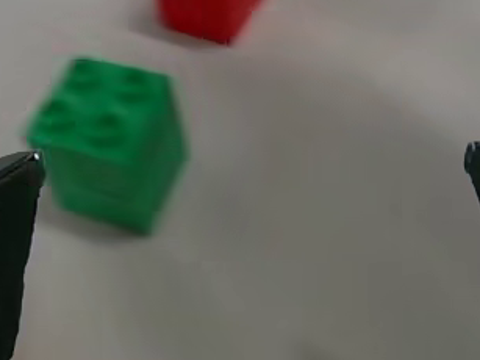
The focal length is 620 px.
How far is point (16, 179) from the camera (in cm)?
9.1
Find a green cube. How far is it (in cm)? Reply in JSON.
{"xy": [110, 135], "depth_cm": 15.5}
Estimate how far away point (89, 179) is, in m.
0.162
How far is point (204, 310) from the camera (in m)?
0.153
